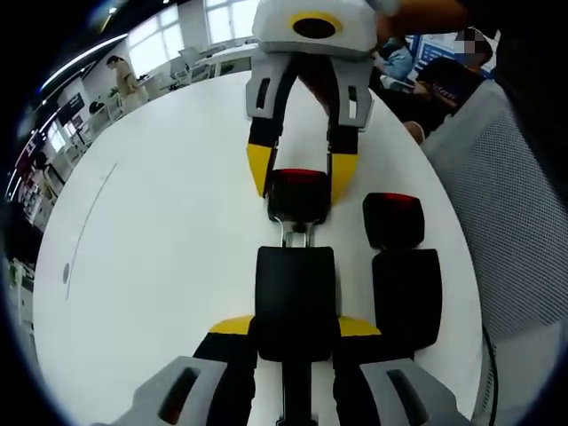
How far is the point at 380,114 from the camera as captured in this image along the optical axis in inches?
10.74

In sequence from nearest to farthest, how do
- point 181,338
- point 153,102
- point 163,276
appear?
point 181,338 < point 163,276 < point 153,102

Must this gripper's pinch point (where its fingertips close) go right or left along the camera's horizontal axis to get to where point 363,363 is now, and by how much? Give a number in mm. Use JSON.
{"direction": "right", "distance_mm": 25}

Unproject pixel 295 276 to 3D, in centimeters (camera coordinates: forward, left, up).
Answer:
(11.0, -0.2, -3.0)

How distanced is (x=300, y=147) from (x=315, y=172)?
0.248ft

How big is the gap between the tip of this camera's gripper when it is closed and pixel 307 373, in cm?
4.2

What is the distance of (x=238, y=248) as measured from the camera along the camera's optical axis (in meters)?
0.159

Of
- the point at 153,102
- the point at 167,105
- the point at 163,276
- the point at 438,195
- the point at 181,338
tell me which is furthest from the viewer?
the point at 153,102

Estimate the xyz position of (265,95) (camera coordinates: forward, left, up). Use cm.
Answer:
(13.0, 2.2, 11.0)

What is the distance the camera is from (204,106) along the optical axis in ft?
1.035

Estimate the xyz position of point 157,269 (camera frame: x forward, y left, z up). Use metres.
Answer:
(0.148, 0.132, -0.043)

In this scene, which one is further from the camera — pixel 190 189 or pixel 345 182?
pixel 190 189

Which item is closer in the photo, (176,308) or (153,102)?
(176,308)

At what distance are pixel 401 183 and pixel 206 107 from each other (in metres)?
0.383

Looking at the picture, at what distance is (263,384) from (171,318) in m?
0.096

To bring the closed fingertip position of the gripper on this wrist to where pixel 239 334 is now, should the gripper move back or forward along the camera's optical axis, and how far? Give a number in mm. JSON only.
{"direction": "back", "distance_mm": 33}

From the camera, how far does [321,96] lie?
148mm

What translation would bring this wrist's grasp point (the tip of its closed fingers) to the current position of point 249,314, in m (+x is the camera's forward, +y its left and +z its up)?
(0.017, 0.036, -0.010)

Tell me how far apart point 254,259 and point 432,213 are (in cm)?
19.9

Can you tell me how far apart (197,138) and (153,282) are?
21.7 cm

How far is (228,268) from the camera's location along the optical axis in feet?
0.493

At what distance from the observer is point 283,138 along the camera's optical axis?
23.0cm

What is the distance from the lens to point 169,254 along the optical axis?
0.156 metres

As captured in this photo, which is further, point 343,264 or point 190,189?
point 190,189

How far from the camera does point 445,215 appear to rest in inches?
6.76

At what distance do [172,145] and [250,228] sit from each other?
0.730 feet

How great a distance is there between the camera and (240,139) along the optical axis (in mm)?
234
